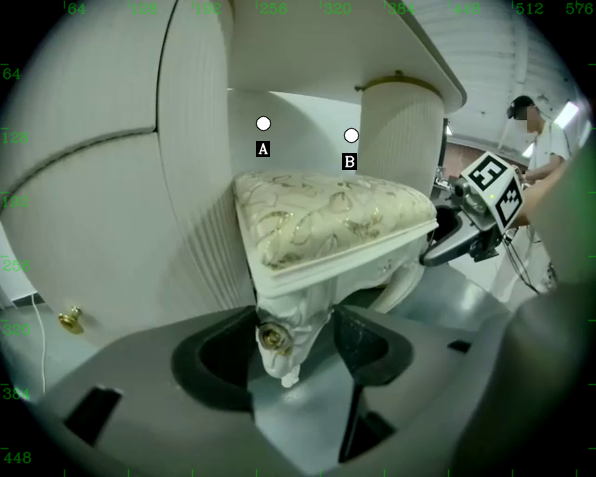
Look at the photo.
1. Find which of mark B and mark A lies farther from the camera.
Mark B.
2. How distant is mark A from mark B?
49.1 cm.
